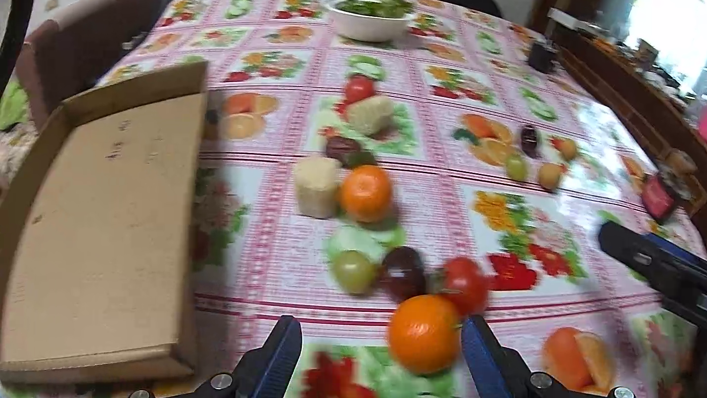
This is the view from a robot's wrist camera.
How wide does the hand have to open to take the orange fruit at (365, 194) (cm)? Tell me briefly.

Maybe 3.0cm.

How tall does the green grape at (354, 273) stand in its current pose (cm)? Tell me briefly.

Its top is 1.9cm up.

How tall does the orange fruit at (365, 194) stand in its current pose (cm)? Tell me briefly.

It's 3.0cm tall.

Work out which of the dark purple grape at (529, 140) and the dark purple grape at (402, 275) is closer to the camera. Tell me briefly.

The dark purple grape at (402, 275) is nearer the lens.

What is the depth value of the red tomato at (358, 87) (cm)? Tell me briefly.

That's 25.5cm.

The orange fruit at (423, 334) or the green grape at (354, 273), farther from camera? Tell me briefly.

The green grape is further.

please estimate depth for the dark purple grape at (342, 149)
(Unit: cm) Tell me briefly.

21.0cm.

